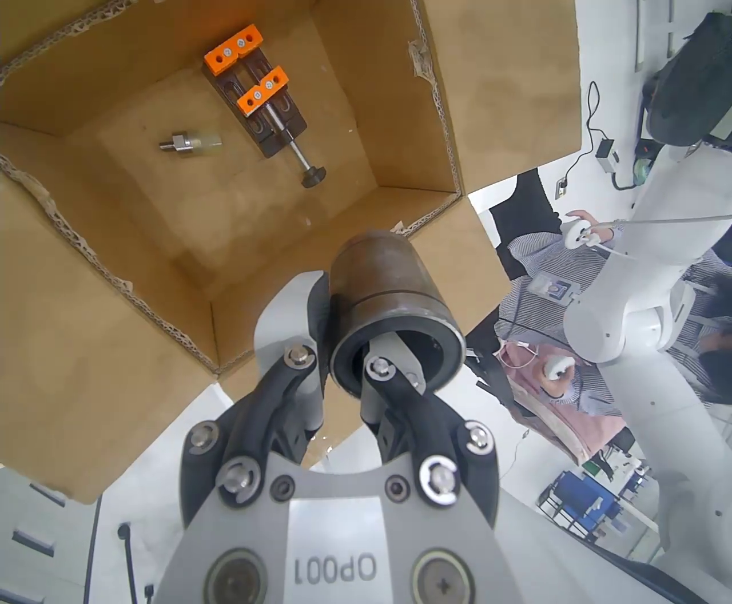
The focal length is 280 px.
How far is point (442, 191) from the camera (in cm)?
30.1
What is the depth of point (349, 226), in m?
0.345
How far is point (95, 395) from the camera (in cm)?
17.1
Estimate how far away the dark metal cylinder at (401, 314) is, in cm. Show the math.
Real span: about 4.7 cm
Edge pixels: (333, 314), (450, 314)
Span in pixels = 450 - 333 = 117 px
Distance from the camera = focal length * real span / span in pixels = 280 * 4.7 / 117 = 11.2 cm
